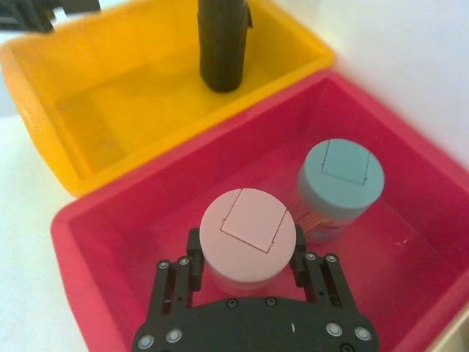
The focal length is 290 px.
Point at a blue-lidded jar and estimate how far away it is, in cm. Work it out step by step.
Pixel: (341, 180)
Endpoints: (305, 161), (358, 215)
Span in the image = sqrt((358 - 305)**2 + (215 - 161)**2) = 76 px
Actual span ~ 4.5 cm
Depth = focal length * actual span / span in the image = 290 * 4.5 / 76 = 17.2 cm
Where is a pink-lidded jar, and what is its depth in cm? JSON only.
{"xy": [247, 234], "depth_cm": 14.3}
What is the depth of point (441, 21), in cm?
17.8
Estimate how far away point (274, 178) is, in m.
0.260
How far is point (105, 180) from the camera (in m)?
0.183
